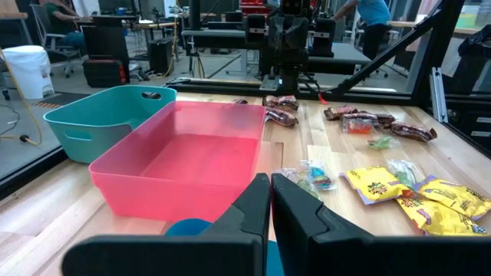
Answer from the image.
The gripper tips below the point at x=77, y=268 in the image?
No.

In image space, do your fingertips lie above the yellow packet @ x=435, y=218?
Yes.

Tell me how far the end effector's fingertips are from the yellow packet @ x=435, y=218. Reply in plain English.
That's about 11.0 in.

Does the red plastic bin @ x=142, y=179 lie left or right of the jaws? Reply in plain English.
For the red plastic bin @ x=142, y=179, it's left.

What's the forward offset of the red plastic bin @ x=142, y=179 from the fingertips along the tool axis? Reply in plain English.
Around 5.2 in forward.

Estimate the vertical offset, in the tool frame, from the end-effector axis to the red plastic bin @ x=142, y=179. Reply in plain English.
You'd move 2.8 in down.

